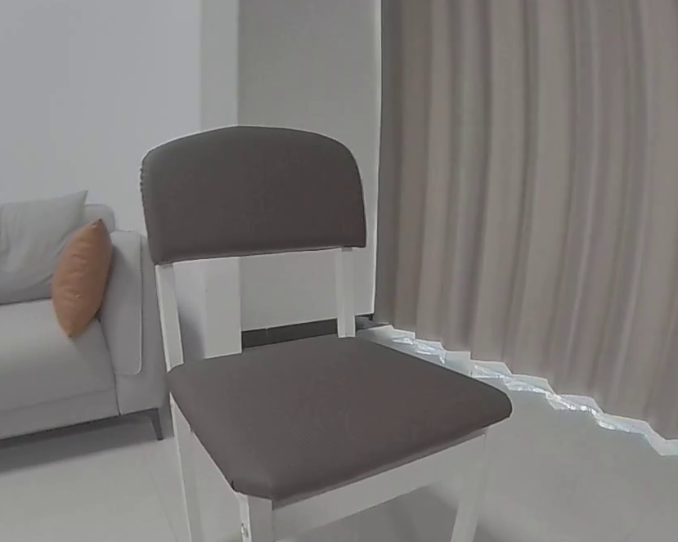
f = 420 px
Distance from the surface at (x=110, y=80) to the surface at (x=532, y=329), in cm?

That's roughly 204.9 cm.

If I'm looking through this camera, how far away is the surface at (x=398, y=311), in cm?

Estimated at 240.7 cm.

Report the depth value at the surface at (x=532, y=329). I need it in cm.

About 173.0 cm from the camera.

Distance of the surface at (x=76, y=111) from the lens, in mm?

It's about 1568 mm away.

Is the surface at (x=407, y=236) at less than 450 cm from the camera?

yes

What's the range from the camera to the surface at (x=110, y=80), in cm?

That's 163.1 cm.

